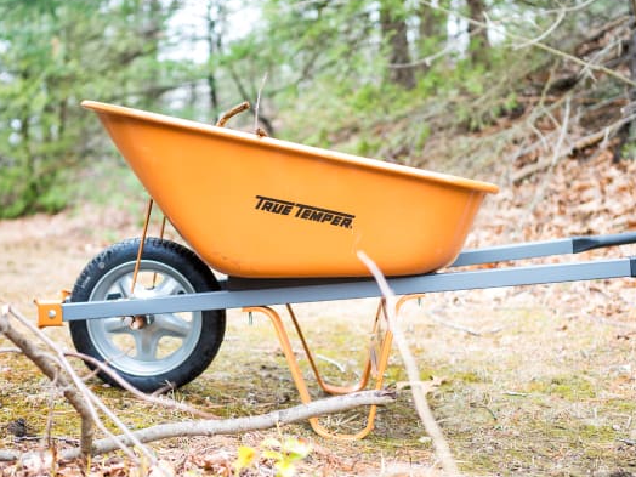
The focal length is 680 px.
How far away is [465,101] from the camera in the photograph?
7.06 metres

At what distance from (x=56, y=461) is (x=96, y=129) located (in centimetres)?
975

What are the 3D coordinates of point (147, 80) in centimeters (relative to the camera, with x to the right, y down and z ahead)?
(-249, -230, 986)

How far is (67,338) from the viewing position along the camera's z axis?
384 cm

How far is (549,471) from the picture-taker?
7.13 feet

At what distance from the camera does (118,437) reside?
192 cm

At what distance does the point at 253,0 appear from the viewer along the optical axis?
721 cm

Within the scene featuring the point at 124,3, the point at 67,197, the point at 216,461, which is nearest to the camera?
the point at 216,461

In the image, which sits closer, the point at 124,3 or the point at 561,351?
the point at 561,351

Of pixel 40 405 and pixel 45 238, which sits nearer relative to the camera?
pixel 40 405

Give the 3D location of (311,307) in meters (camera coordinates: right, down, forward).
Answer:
(-0.05, 0.51, 5.03)

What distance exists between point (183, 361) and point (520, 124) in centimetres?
458

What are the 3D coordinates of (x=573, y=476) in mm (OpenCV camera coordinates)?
(797, 742, 2128)

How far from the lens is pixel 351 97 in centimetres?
722

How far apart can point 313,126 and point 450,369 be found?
5.10 metres

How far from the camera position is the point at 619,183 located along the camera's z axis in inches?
216

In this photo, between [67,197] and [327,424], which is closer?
[327,424]

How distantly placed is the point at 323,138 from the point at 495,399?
533cm

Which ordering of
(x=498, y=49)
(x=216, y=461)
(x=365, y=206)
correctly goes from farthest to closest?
(x=498, y=49)
(x=365, y=206)
(x=216, y=461)

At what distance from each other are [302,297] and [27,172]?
33.8 ft

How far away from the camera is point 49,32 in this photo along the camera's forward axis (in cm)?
842

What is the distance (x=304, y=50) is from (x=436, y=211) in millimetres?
5561

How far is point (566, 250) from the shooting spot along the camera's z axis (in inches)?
116
